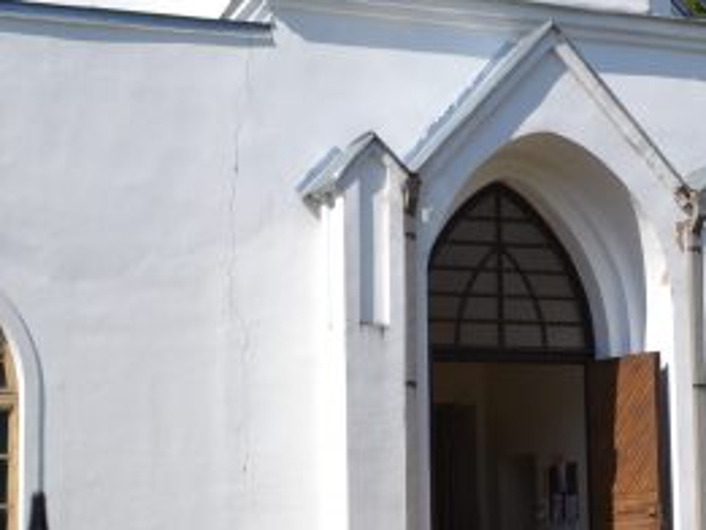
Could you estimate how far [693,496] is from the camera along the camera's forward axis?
672 inches

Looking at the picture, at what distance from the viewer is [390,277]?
54.2 ft

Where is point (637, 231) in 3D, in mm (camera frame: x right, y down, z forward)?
(2792, -334, 17973)

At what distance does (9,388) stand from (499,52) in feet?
18.9

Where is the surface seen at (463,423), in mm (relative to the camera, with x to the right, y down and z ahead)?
(1335, 1901, 22047)

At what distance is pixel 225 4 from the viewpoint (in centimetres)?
2038

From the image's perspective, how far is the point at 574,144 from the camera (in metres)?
17.6

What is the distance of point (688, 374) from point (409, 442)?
9.44ft

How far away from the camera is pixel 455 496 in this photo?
72.6 feet

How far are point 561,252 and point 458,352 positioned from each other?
159cm

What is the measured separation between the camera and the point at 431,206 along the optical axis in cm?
1693

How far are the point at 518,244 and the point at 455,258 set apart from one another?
72cm

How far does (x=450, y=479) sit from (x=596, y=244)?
4882 millimetres

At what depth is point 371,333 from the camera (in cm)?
1640

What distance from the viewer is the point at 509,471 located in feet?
70.1

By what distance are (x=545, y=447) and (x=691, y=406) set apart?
3.36 metres

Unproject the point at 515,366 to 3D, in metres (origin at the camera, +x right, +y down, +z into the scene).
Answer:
(1.79, 1.11, 20.14)

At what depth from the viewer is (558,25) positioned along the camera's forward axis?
59.0 ft
